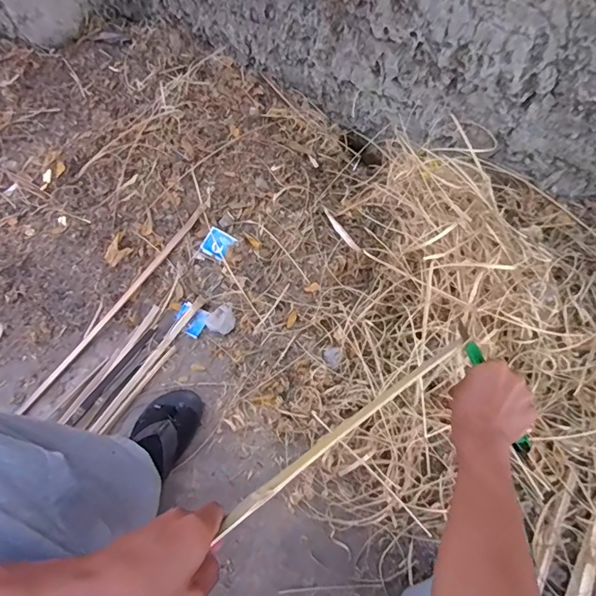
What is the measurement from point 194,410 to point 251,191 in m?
0.479

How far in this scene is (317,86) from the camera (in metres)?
1.020

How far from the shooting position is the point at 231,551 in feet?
2.404

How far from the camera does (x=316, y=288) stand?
0.909 m

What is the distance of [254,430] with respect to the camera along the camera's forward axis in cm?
81.7

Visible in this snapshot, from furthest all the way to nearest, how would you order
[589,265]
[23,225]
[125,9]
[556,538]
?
[125,9]
[23,225]
[589,265]
[556,538]

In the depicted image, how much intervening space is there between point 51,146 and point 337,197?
2.176 ft

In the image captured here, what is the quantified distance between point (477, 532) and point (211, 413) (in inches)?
21.66

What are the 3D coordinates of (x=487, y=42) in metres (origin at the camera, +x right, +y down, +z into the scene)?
(0.325, -0.439, 0.763)

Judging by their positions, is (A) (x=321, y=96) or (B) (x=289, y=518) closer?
(B) (x=289, y=518)

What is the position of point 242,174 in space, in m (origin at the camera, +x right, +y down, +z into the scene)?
(-0.124, -0.277, 0.998)

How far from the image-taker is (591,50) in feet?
2.310

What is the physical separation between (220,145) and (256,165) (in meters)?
0.099

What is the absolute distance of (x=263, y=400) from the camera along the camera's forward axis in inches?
33.16

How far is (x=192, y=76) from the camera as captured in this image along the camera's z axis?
103.8 cm

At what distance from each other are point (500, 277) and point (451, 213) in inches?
5.83

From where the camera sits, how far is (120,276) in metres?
0.942

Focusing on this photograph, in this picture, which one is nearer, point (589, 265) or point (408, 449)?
point (408, 449)

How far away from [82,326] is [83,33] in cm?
75.6

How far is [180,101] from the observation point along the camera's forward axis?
102.8cm

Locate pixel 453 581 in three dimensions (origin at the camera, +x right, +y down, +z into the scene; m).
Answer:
(0.126, 0.230, 0.360)

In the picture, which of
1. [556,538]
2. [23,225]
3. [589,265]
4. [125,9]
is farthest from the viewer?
[125,9]
